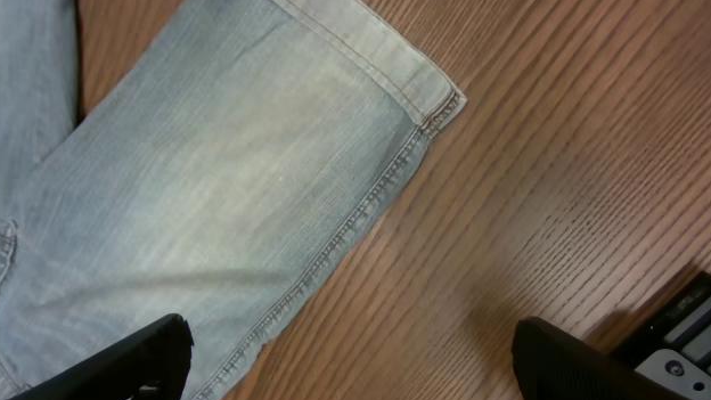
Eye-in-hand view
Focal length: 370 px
(1) Distance of pixel (156, 333) from the lens in meters?
Solution: ~0.079 meters
(2) how much deeper in the frame is pixel (323, 315) than pixel (373, 50)
Report lengths in meters.
Solution: ~0.046 meters
(3) Give me the depth of pixel (684, 250). Report lengths in meters.
Solution: ~0.245 meters
(4) Measure how far pixel (653, 176) and pixel (373, 50) are from each other. Report lengths in meters.
Solution: ~0.202 meters
(5) How far away does pixel (653, 176) sit from the point where this was shot in meters?
Solution: ~0.240 meters
